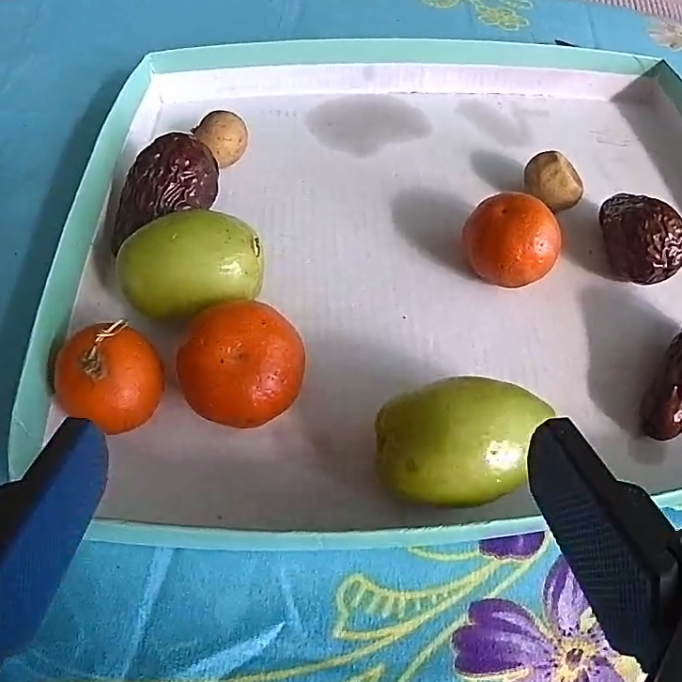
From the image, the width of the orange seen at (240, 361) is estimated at 4 cm.
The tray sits 27 cm from the camera.
